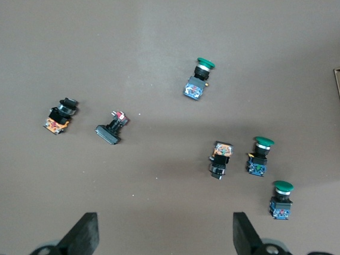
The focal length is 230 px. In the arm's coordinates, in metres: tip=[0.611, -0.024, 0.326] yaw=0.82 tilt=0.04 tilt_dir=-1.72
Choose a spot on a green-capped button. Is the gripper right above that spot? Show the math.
Green-capped button: at (281, 201)
Spot straight below the gripper: (178, 142)
Gap right in the image ≈ 0.218 m
Gap up in the image ≈ -0.127 m
Image right, in the arm's axes = (cos(yaw), sin(yaw)) = (cos(0.82), sin(0.82)) = (0.682, 0.731)
Image up, in the arm's axes = (-sin(yaw), cos(yaw)) = (-0.731, 0.682)
Move = gap right * image right + gap up * image up = 0.218 * (0.682, 0.731) + (-0.127) * (-0.731, 0.682) = (0.242, 0.073) m
Target = tip + move = (0.611, -0.024) + (0.242, 0.073) = (0.853, 0.049) m
Distance to move = sqrt(0.242^2 + 0.073^2) = 0.253 m
Lined up (within 0.02 m)? 0.253 >= 0.02, so no
